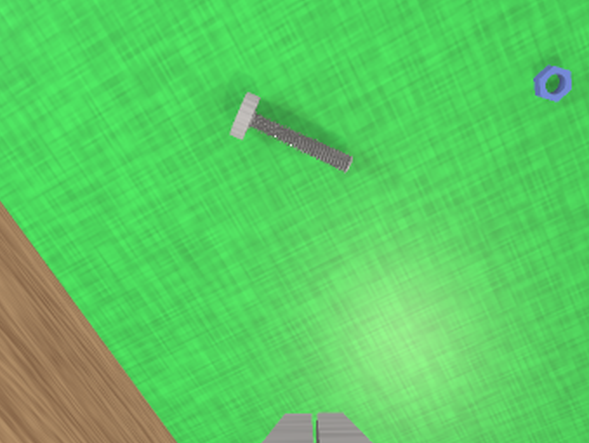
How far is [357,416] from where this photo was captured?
466 mm

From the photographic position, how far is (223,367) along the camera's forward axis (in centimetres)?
45.5

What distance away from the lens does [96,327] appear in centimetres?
44.6

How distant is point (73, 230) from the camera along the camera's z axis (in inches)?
16.68

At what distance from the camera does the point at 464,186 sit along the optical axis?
412 millimetres

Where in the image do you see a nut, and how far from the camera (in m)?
(562, 85), 0.387 m

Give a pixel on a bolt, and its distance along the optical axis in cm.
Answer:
(287,134), 38.5 cm

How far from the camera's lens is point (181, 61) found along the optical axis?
0.39 metres

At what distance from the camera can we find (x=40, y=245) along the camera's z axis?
16.82 inches

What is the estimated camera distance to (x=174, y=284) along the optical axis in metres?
0.43
